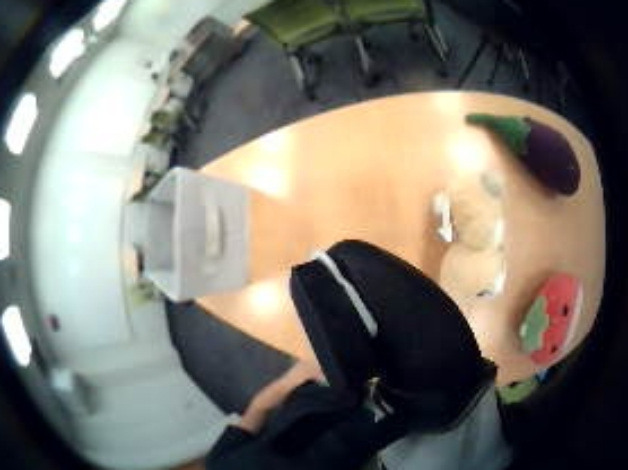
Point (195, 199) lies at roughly 25 cm from the camera.
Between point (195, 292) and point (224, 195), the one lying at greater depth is point (224, 195).
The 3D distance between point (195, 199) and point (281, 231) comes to 17 cm.
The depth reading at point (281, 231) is 34 cm.
